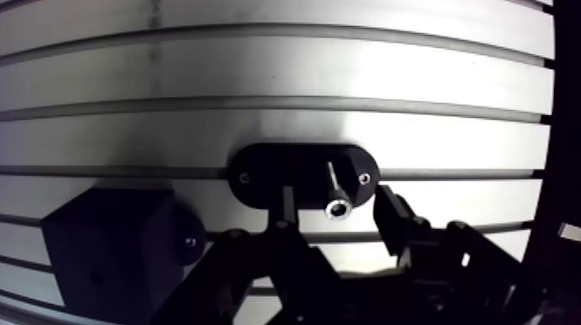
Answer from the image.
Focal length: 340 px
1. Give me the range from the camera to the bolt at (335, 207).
18.9 centimetres
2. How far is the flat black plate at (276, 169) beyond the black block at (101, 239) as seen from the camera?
5.5 centimetres
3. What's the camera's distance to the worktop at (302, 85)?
22.1 centimetres
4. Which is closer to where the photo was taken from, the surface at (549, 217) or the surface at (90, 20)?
the surface at (90, 20)
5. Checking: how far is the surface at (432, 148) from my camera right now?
23.5 centimetres
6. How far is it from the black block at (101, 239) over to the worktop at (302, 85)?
16.1 centimetres
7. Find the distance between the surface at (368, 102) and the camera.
23.3 centimetres
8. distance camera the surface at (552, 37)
21.5 centimetres
